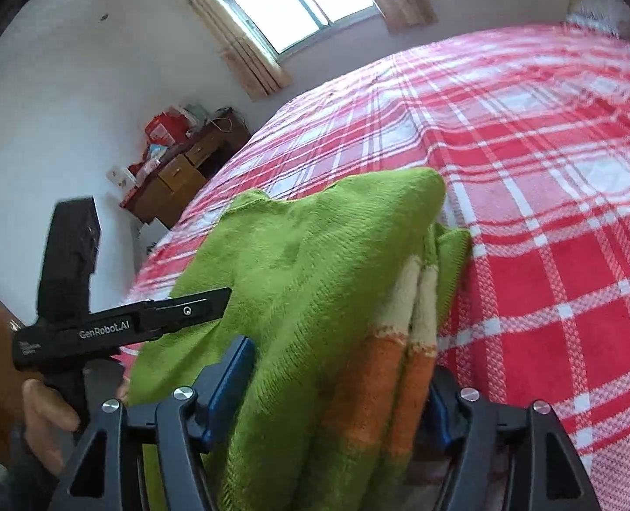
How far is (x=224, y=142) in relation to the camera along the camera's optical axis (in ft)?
6.586

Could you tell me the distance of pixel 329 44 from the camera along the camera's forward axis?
159.7 cm

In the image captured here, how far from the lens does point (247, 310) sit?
4.97 inches

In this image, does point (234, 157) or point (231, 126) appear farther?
point (231, 126)

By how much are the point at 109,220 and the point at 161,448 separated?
7.136 ft

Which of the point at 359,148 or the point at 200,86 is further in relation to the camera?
the point at 200,86

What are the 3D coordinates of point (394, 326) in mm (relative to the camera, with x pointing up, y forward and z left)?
(-23, 82, -26)

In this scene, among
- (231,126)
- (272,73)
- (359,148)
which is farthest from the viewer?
(231,126)

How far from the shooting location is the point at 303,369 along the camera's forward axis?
7.5cm

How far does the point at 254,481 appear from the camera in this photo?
0.060m

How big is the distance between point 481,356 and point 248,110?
8.349 feet

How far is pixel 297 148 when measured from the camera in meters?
0.438

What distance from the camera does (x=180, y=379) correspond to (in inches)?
4.99

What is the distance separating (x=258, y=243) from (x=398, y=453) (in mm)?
146

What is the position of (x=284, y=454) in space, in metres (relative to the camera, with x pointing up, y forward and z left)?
(-0.062, 0.066, 0.010)

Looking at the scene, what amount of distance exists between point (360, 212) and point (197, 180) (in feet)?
6.166

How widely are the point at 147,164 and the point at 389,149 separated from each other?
1771 mm

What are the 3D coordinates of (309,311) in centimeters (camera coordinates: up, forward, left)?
(-1.8, 8.4, 0.2)

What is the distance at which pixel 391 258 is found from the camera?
9.0 centimetres

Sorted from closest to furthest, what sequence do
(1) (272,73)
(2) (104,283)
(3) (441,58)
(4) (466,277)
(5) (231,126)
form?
(4) (466,277), (3) (441,58), (2) (104,283), (1) (272,73), (5) (231,126)

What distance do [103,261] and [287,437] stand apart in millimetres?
2077

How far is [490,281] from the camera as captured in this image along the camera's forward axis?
104 millimetres
